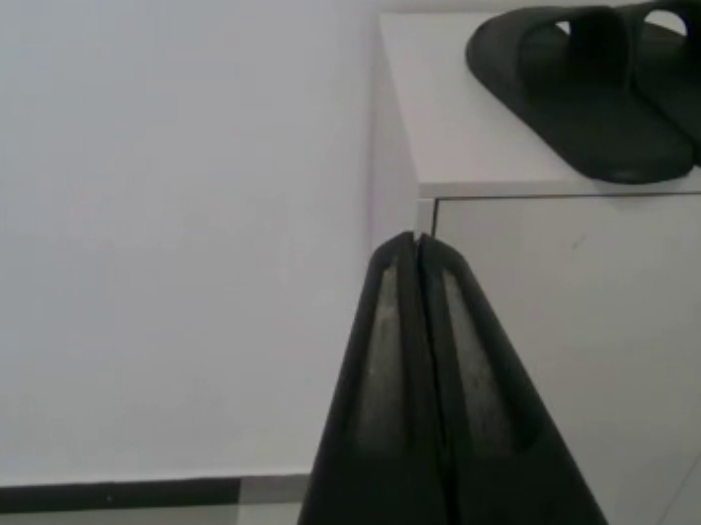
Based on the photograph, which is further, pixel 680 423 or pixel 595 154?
pixel 680 423

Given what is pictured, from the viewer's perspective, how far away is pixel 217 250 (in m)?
0.624

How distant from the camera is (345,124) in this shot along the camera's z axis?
21.75 inches

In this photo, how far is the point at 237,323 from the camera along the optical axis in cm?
68.1

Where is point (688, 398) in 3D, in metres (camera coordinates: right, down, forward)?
(0.226, 0.091, 0.421)

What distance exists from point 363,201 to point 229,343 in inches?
8.93

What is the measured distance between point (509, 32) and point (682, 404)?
0.271m

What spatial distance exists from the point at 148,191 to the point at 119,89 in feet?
0.313

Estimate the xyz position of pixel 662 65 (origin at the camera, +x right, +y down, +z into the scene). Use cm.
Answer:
(18.4, -11.6, 37.7)

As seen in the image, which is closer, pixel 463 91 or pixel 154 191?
pixel 463 91

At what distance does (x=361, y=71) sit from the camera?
0.526 m

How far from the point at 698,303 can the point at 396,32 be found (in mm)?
265

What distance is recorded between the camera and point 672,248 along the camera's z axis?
0.332 meters

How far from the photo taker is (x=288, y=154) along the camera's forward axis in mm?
567

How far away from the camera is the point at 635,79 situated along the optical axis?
361 millimetres

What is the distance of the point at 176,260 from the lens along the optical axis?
629mm

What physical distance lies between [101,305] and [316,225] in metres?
0.239

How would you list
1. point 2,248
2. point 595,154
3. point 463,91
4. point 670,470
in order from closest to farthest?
point 595,154 < point 463,91 < point 670,470 < point 2,248

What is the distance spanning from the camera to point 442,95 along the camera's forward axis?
14.38 inches

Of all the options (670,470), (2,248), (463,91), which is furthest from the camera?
(2,248)

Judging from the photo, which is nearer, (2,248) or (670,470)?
(670,470)

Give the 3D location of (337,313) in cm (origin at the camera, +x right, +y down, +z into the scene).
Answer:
(-1.4, 5.4, 67.9)

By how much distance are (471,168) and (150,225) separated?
1.269 feet
